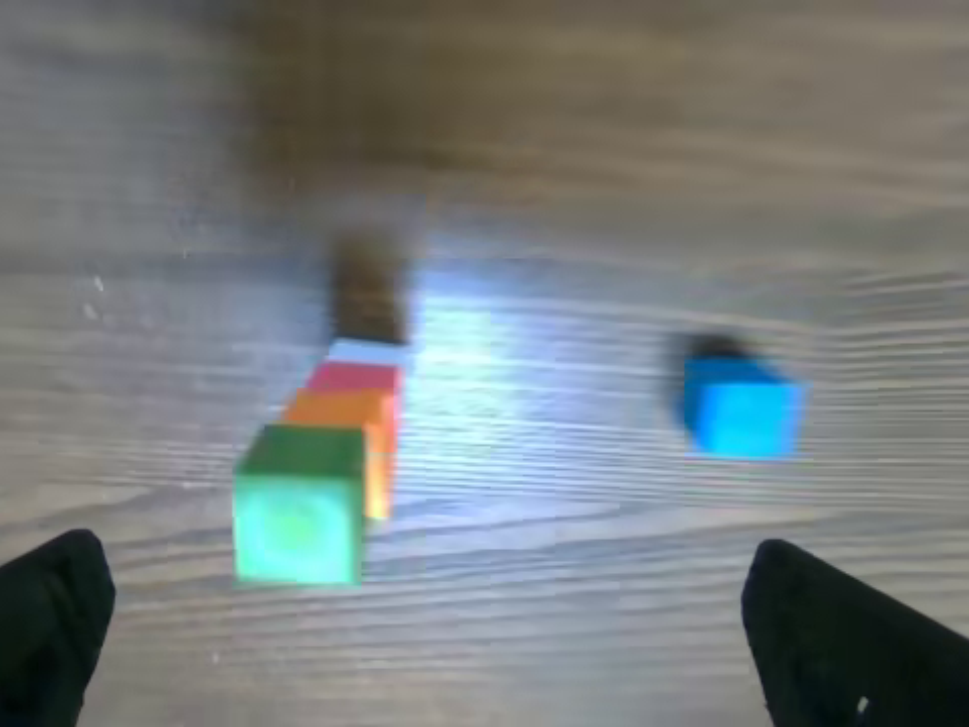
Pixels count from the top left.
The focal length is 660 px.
(1) fingertips to the green cube near (x=301, y=511), forward component along the approach axis only? No need to be exact.
Solution: 2 cm
(2) how far ahead along the gripper direction is the small blue cube near (x=739, y=410)
No need to be exact.
Solution: 10 cm
(3) how much do we shift the wrist sideways to center the fingers on the green cube near (x=301, y=511)
No need to be exact.
Solution: 2 cm left
(4) What forward advance puts the fingertips level with the orange cube near (x=336, y=406)? No need to be exact.
Solution: 6 cm
(5) How should I move, left or right, to get my gripper in line with the small blue cube near (x=739, y=410)?
Solution: right
(6) Does the end effector need a leftward or rightward shift to align with the orange cube near (x=336, y=406)?
Solution: left
